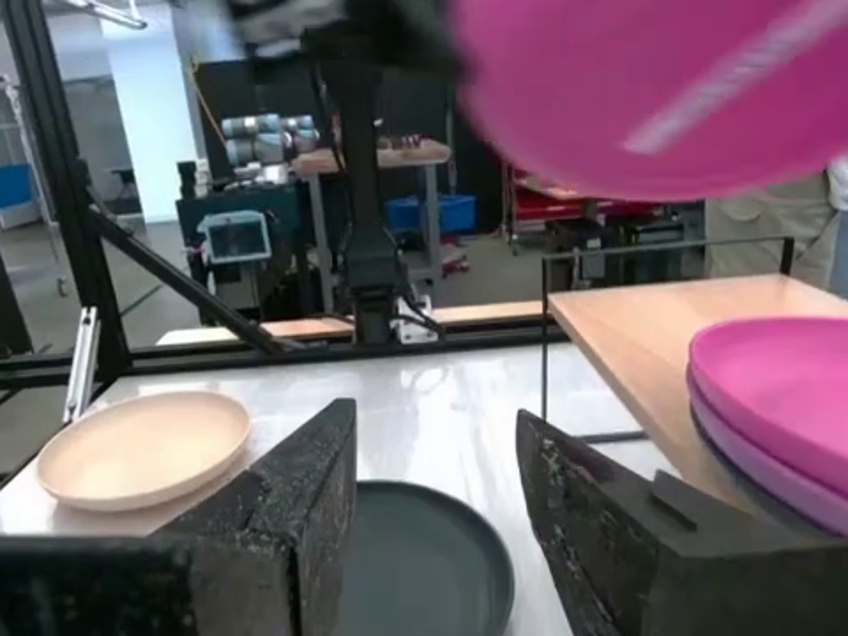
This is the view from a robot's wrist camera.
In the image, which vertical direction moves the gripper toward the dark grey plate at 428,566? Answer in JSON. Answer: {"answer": "down"}
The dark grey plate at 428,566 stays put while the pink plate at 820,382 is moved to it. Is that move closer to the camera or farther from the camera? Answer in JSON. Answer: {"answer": "farther"}
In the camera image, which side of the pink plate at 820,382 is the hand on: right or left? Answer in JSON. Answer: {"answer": "left"}
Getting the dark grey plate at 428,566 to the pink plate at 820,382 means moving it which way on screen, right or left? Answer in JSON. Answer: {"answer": "right"}
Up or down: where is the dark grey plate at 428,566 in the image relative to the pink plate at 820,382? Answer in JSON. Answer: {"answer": "down"}
